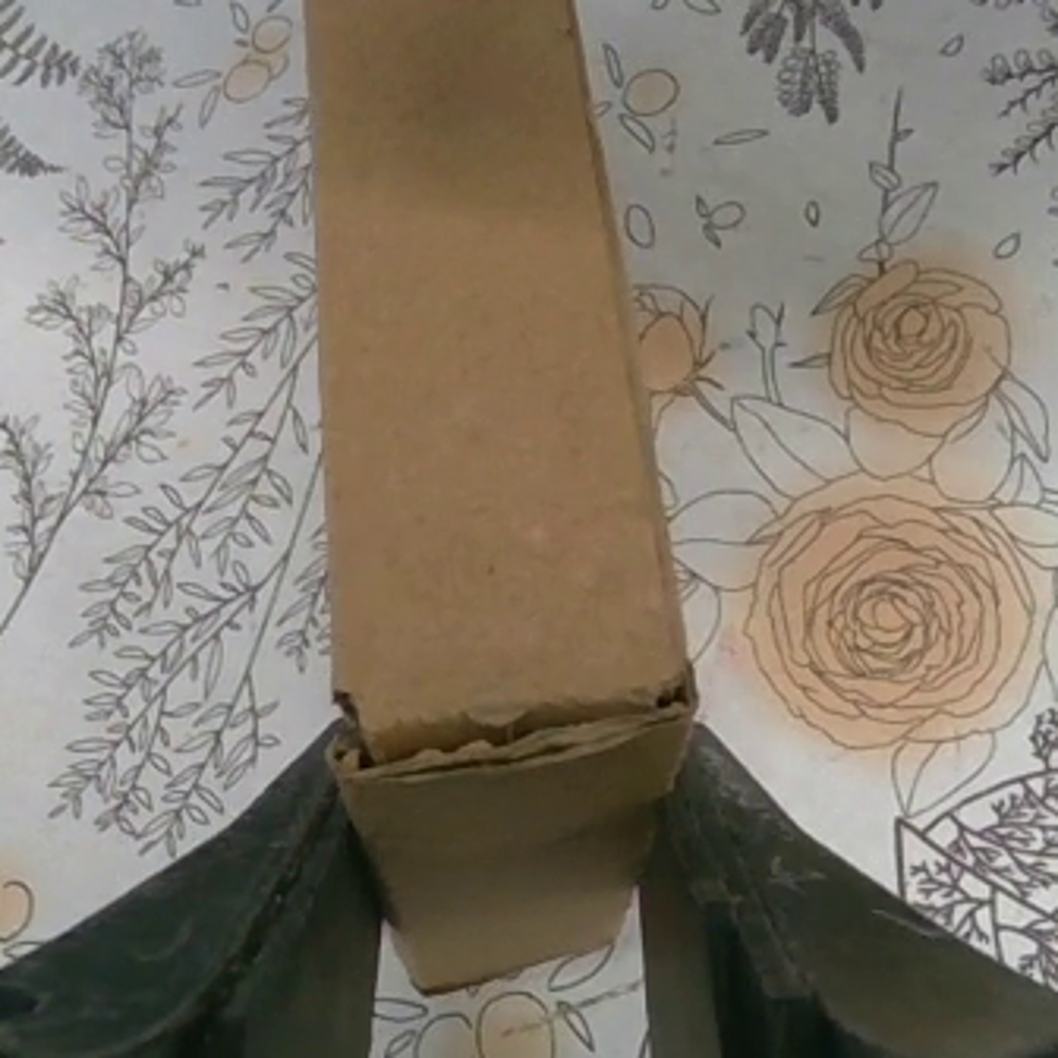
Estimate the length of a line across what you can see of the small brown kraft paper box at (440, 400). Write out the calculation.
Real span ≈ 2.5 cm
Edges: (323, 420), (634, 369)
Span in pixels = √((634 - 323)² + (420 - 369)²) = 315 px
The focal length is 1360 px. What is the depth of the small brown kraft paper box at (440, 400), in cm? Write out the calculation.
Depth = focal length × real span / span in pixels = 1360 × 2.5 / 315 = 10.8 cm
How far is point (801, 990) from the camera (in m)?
0.076
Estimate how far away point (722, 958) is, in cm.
8.4
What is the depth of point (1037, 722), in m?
0.179
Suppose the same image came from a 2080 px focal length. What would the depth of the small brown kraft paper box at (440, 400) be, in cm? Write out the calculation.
Depth = focal length × real span / span in pixels = 2080 × 2.5 / 315 = 16.5 cm
